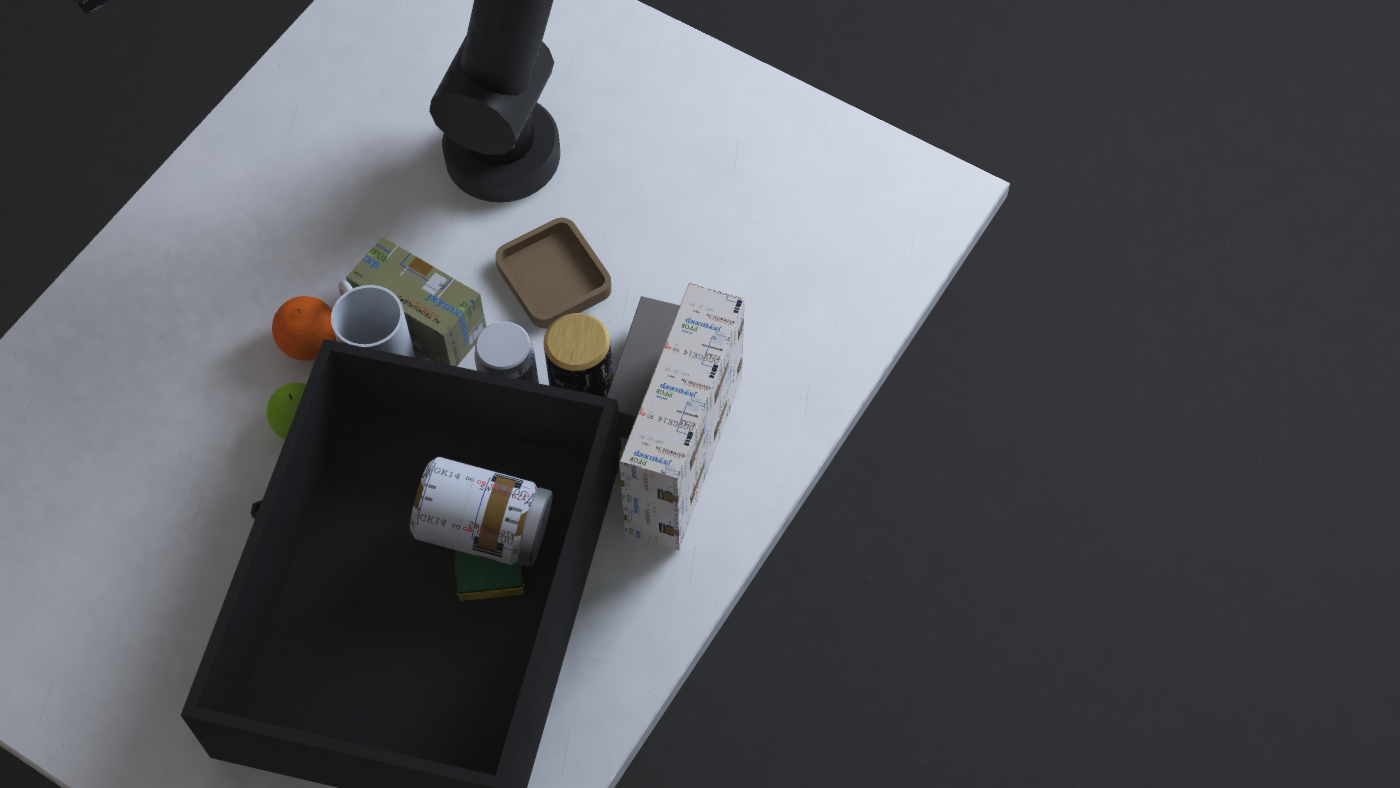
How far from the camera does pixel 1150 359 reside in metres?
3.10

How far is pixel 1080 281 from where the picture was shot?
10.386 ft

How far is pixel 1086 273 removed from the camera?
10.410ft

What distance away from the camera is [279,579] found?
1.91 metres

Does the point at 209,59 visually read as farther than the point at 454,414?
Yes

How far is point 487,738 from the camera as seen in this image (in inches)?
72.73

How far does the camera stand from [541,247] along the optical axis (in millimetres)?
2115

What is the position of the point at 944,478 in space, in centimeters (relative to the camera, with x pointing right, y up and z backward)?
(37.6, -13.0, -299.4)

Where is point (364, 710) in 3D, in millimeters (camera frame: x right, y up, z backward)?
(-321, -303, -1861)

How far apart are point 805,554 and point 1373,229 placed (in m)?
1.12

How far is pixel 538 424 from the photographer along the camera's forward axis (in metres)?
1.95

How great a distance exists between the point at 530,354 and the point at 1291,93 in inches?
74.81

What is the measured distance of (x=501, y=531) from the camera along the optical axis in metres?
1.84

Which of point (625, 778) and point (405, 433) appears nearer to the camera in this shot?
point (405, 433)

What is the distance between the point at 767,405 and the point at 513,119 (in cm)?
39.8

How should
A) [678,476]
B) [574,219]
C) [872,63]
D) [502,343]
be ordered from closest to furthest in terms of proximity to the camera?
[678,476]
[502,343]
[574,219]
[872,63]

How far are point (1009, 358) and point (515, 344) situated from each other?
1342mm
